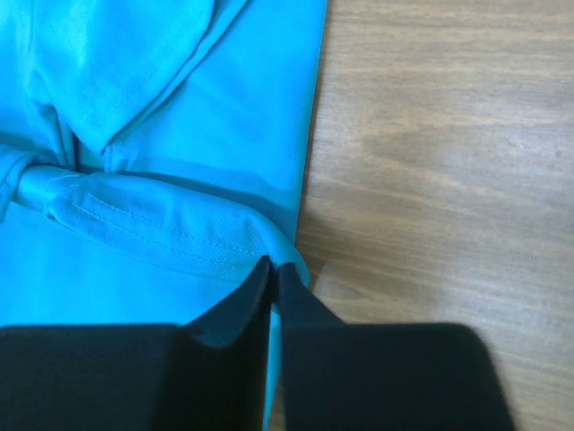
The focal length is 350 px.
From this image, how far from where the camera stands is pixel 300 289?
0.342 feet

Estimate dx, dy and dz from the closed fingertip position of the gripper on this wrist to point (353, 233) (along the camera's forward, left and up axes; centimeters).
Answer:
(1.7, -3.6, 1.2)

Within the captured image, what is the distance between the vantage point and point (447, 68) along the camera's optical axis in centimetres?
14.1

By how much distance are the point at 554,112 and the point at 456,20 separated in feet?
0.17

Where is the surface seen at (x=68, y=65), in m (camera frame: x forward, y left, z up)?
(0.162, 0.103, 0.071)

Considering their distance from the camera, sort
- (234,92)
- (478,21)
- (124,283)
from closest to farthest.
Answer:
(478,21)
(234,92)
(124,283)

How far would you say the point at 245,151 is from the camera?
165 mm

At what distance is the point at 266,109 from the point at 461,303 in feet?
0.41

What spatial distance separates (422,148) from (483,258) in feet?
0.18

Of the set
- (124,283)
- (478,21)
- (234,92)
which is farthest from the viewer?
(124,283)

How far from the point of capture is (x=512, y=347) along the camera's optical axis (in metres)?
0.15

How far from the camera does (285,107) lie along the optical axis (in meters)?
0.16

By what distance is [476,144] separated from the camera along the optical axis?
143mm

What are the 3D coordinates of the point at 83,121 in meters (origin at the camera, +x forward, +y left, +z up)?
(0.164, 0.097, 0.045)

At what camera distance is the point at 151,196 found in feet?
0.55

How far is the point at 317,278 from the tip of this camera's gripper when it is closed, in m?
0.04

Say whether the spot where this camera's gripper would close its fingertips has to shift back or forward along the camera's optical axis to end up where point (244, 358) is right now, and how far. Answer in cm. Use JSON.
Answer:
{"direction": "back", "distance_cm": 9.1}

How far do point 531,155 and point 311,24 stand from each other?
105mm

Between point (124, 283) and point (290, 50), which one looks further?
point (124, 283)

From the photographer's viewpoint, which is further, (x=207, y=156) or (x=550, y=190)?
(x=207, y=156)

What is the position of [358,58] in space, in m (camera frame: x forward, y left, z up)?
(0.150, -0.029, 0.068)

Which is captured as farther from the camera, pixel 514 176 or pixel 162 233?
pixel 162 233

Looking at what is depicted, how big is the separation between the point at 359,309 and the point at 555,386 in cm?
9.0

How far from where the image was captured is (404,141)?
15.1cm

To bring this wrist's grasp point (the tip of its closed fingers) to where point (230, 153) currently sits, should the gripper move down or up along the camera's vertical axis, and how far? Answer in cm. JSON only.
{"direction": "up", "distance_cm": 5.0}

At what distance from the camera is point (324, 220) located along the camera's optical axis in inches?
6.66

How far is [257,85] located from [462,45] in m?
0.09
